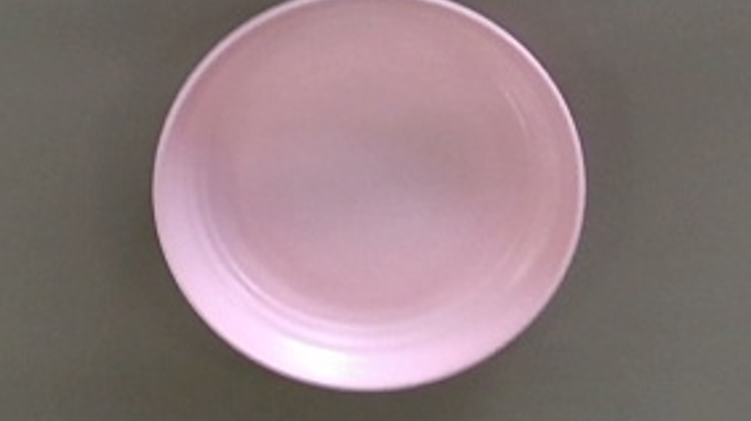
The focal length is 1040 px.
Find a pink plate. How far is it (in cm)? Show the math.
Pixel: (368, 182)
Endpoints: (155, 187), (581, 187)
Span in pixels = 581 - 155 = 426 px
Physical span ≈ 19.5 cm
Distance from the camera = focal length · physical span / span in pixels = 1040 · 19.5 / 426 = 47.6 cm
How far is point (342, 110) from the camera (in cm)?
48.5
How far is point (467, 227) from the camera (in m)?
0.501
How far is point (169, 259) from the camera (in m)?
0.478
